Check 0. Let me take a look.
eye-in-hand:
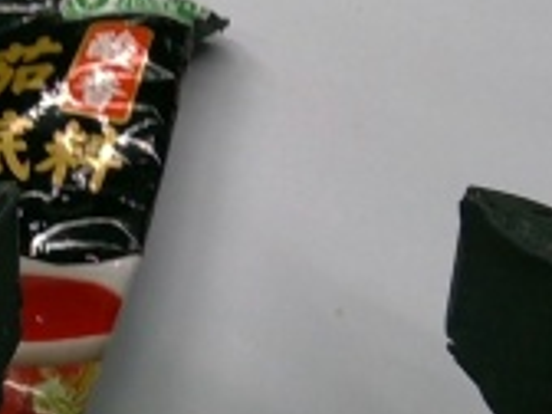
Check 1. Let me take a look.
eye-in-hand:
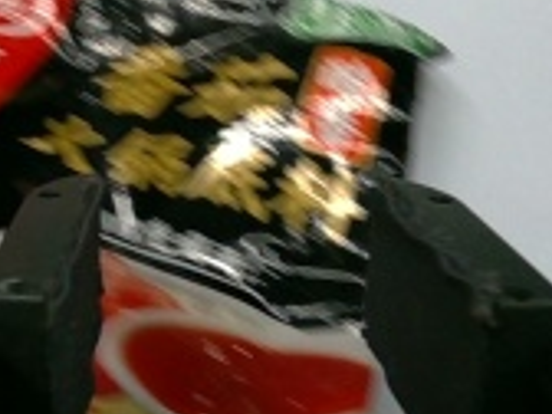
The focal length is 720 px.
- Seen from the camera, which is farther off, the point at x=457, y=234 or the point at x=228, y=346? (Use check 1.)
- the point at x=228, y=346
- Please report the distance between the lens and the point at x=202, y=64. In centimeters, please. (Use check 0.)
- roughly 23 cm
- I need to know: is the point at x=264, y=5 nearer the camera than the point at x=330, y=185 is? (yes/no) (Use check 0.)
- no
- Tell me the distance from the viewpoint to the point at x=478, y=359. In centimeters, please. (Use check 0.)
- roughly 9 cm
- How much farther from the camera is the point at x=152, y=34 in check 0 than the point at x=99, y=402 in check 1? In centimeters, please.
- 7 cm
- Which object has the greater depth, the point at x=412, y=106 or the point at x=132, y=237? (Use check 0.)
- the point at x=412, y=106
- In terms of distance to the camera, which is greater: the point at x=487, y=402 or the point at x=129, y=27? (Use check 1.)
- the point at x=129, y=27
